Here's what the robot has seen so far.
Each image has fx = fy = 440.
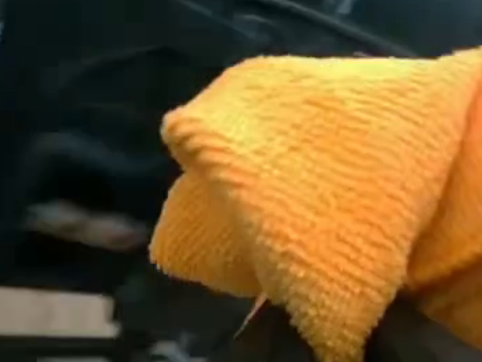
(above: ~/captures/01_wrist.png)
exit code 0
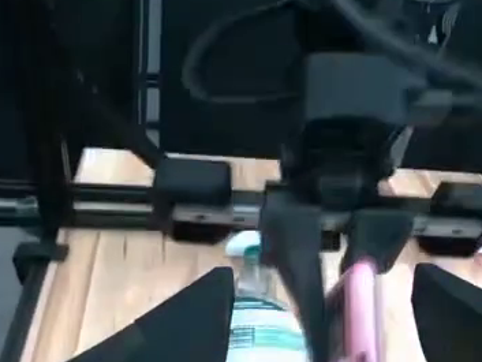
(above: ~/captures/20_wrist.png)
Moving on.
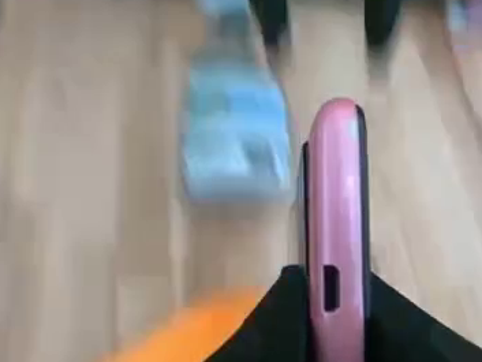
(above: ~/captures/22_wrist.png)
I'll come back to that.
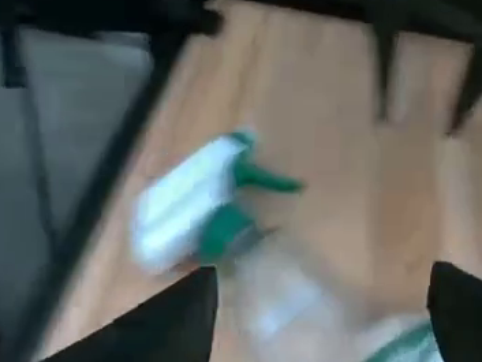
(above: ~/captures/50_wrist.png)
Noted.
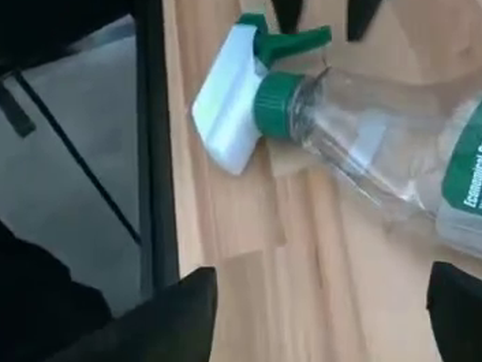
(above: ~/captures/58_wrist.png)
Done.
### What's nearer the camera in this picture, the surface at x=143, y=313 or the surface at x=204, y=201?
surface at x=143, y=313

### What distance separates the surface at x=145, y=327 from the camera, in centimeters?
7

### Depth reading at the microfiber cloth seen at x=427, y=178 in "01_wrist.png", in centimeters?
8

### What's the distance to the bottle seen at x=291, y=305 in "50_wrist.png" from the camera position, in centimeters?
21

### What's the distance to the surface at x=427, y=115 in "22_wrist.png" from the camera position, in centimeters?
50

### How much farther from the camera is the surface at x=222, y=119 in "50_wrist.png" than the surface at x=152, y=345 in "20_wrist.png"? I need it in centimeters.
23

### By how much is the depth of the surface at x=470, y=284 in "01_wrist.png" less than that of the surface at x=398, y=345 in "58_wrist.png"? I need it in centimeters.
9

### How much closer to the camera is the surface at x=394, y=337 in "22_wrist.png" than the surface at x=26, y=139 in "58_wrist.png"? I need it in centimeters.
133

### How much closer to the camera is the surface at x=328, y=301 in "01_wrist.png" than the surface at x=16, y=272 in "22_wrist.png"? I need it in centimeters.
29

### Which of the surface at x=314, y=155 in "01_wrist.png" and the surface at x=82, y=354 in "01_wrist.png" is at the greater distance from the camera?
surface at x=82, y=354 in "01_wrist.png"

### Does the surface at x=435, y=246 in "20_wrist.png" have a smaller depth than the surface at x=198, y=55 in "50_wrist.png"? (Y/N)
Y

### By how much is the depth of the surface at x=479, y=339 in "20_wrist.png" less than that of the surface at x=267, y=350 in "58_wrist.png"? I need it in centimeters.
11

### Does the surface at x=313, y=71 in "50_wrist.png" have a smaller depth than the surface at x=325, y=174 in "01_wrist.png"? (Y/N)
N

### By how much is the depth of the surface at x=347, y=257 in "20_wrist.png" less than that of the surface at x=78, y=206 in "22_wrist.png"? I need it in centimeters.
18

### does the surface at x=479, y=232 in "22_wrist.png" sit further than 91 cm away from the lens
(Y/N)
N

